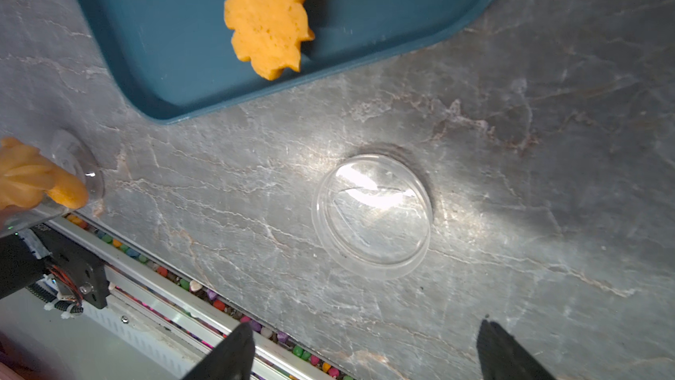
Input: Given the lid, is the blue tray at pixel (152, 1) left or right of it in the image?
Output: left
Input: Say the robot moves its gripper 20 centimeters forward in the direction it's pointing. Would the fingertips end up past where they'd be level with the blue tray at pixel (152, 1)?
Output: yes
